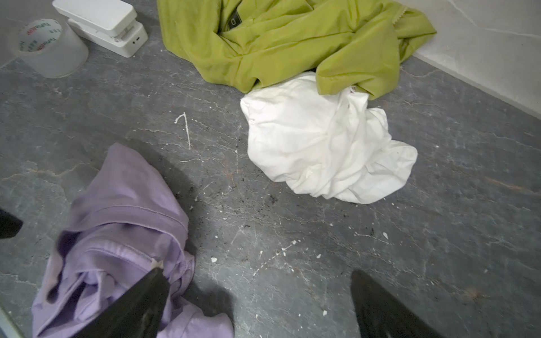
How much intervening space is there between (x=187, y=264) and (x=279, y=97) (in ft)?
0.79

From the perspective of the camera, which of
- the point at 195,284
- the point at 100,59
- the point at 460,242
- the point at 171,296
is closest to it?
the point at 171,296

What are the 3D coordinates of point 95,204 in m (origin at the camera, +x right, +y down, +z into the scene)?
(-0.180, 0.037, 0.208)

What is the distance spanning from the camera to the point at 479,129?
1.085 feet

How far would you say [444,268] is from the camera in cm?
25.9

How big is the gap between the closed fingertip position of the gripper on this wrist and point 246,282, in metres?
0.18

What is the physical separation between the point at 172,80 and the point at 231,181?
0.721 feet

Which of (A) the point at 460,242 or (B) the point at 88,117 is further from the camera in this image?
(B) the point at 88,117

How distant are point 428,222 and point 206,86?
0.41 metres

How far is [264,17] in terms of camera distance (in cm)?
25.9

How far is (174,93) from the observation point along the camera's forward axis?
34.6 cm

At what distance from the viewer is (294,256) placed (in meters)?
0.26

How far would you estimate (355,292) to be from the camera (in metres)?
0.09

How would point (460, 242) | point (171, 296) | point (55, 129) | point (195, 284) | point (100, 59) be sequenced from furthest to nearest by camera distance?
point (100, 59) → point (55, 129) → point (460, 242) → point (195, 284) → point (171, 296)

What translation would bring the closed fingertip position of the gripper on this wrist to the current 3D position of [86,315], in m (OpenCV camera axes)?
(-0.138, 0.061, 0.059)

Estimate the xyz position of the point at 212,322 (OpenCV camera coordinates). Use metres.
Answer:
(-0.050, 0.157, 0.206)

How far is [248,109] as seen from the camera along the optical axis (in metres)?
0.29

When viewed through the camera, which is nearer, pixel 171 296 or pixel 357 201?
pixel 171 296

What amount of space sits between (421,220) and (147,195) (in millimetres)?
378

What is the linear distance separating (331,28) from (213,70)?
18.0 centimetres

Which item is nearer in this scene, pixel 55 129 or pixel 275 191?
pixel 275 191

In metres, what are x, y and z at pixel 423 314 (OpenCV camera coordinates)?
(0.210, 0.174, 0.241)

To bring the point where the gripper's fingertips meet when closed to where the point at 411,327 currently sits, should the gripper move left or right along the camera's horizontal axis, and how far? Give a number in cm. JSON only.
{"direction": "right", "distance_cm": 4.9}

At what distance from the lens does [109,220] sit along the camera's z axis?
7.55 inches

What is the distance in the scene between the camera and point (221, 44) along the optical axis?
11.00 inches

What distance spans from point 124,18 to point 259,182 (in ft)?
1.18

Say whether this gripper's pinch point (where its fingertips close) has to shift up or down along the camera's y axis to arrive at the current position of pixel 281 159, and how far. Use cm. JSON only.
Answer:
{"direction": "up", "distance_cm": 6.2}
